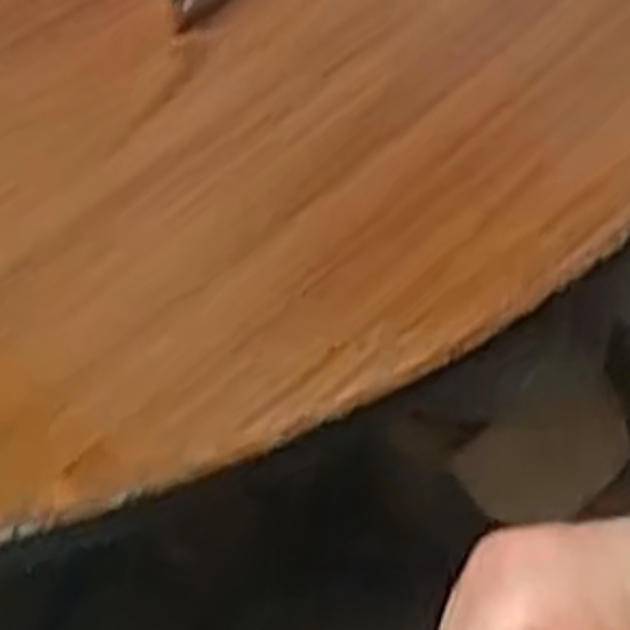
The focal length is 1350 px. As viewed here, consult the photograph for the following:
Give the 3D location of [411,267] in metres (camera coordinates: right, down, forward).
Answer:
(0.026, -0.013, 0.374)

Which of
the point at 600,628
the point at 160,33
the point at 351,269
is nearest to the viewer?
the point at 600,628

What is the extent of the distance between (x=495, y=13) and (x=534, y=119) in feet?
0.167

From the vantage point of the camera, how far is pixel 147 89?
1.407 ft

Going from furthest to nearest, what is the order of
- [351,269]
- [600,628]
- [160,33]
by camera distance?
[160,33] > [351,269] > [600,628]

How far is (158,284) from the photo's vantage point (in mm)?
369

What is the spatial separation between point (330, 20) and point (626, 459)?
2.448 ft

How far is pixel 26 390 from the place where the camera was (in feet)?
1.108

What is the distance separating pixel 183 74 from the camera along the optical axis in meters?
0.432

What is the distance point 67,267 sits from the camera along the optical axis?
14.60 inches

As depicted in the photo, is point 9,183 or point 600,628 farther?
point 9,183

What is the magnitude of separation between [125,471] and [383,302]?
8.4 cm

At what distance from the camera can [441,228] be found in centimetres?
38.3

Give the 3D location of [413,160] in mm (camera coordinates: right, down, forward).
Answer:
(29, -46, 402)

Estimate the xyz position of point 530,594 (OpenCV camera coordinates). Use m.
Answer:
(0.040, 0.053, 0.267)

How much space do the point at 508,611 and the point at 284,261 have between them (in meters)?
0.139

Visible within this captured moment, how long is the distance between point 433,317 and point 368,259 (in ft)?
0.101

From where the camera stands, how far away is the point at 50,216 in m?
0.388

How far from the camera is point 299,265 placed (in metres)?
0.376

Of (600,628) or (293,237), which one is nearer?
(600,628)

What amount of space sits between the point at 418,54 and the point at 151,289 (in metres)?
0.127

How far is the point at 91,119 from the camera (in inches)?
16.61
